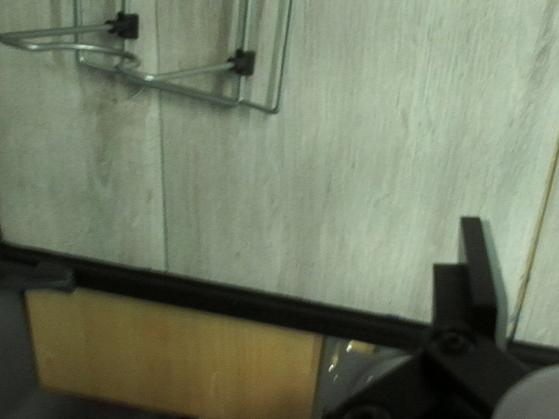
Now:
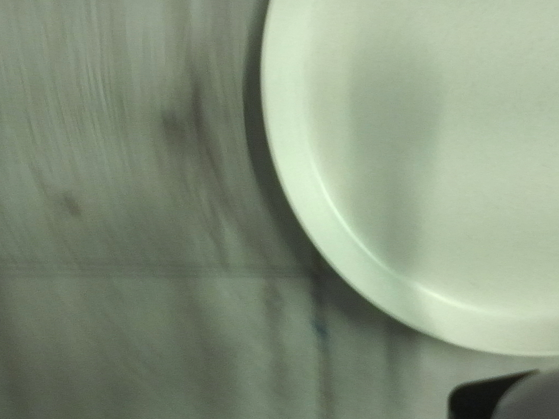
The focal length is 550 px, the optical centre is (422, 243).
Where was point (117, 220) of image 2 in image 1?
out of view
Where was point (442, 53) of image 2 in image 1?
out of view
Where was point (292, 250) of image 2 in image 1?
out of view
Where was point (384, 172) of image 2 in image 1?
out of view
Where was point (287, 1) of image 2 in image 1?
out of view
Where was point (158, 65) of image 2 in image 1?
out of view
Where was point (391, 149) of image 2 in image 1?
out of view
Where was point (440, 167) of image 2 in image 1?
out of view
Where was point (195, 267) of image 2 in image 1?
out of view
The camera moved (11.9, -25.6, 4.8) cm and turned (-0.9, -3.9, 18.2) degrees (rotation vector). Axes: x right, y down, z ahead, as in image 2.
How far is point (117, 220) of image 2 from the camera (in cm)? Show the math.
Same point in image 1: out of view, so can't triangulate
Estimated depth ≈ 28.0 cm
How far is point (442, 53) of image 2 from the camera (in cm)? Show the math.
Same point in image 1: out of view, so can't triangulate
Estimated depth ≈ 23.4 cm
